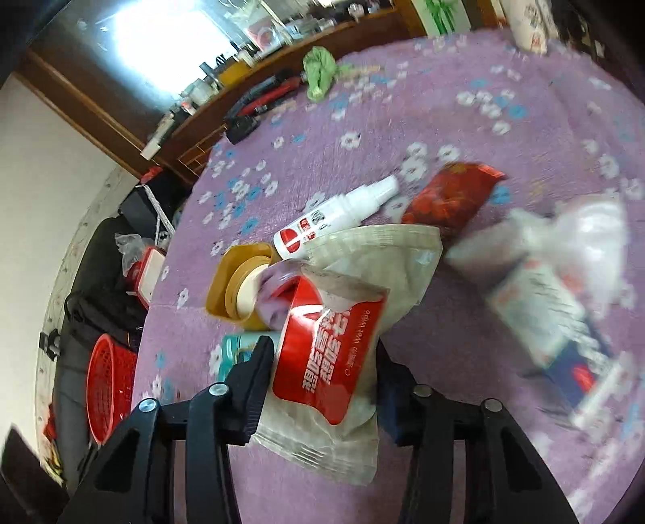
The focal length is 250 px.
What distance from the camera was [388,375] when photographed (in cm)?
8.5

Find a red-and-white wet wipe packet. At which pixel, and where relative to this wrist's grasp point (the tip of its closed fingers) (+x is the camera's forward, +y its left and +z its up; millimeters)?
[331, 363], offset (-36, -4, 3)

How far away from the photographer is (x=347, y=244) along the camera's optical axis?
10.9 centimetres

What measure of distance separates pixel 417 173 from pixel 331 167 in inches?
3.51

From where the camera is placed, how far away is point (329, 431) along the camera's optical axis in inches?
3.54

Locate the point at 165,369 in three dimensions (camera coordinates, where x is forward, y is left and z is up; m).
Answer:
(0.231, 0.176, -0.106)

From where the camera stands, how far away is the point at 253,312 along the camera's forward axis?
0.508ft

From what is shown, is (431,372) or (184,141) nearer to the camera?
(431,372)

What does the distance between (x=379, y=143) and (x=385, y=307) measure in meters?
0.19

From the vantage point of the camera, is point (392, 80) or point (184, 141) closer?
point (392, 80)

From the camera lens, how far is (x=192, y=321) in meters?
0.24

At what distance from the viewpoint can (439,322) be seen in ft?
0.41

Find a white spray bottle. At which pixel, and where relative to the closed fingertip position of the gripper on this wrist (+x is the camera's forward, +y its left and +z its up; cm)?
(334,215), offset (3.2, -1.0, 7.8)

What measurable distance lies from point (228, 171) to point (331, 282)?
0.35 m

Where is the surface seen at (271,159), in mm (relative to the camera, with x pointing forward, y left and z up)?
(304, 63, 161)

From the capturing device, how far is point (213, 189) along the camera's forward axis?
1.183ft

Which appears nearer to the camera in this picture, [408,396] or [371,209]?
[408,396]

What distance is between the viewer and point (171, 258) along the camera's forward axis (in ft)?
1.09

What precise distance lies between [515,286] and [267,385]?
0.11 metres
